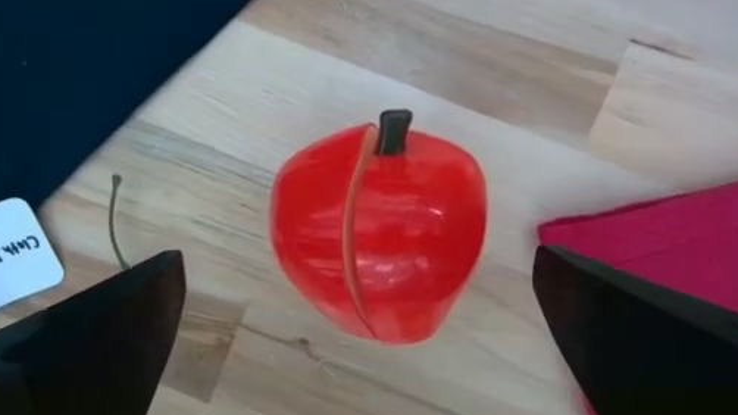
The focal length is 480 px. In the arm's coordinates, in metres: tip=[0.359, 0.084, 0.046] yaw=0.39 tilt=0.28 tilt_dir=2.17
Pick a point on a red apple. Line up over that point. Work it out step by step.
Red apple: pixel (378, 239)
Spot straight below the gripper: (357, 266)
Error right in the image ≈ 0.005 m
Error up in the image ≈ 0.007 m
Image right, in the arm's axes = (cos(yaw), sin(yaw)) = (cos(0.39), sin(0.39)) = (0.925, 0.380)
Image up, in the arm's axes = (-sin(yaw), cos(yaw)) = (-0.380, 0.925)
Move = error right * image right + error up * image up = 0.005 * (0.925, 0.380) + 0.007 * (-0.380, 0.925) = (0.002, 0.008) m
New position = tip + move = (0.359, 0.084) + (0.002, 0.008) = (0.361, 0.092) m
Length of the move = sqrt(0.002^2 + 0.008^2) = 0.008 m
Already lined up (within 0.02 m)? 0.008 < 0.02, so yes
